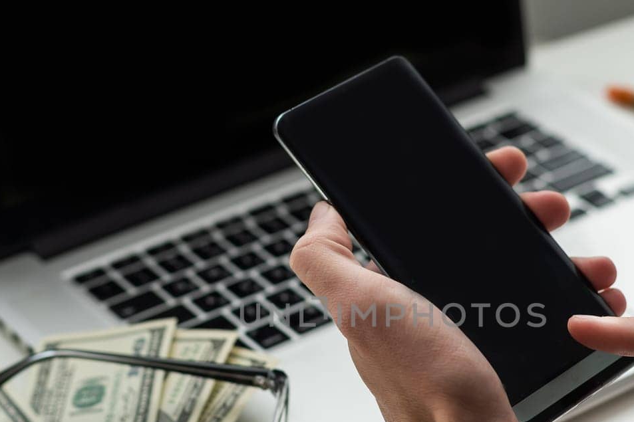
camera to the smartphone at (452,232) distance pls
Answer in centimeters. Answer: 61.2 cm.
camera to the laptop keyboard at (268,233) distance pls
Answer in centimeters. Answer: 77.6 cm.
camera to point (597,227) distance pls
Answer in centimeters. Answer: 76.1 cm.
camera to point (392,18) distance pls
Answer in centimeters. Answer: 83.9 cm.
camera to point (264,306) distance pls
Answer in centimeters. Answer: 71.8 cm.
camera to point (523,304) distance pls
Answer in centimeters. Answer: 60.3 cm.
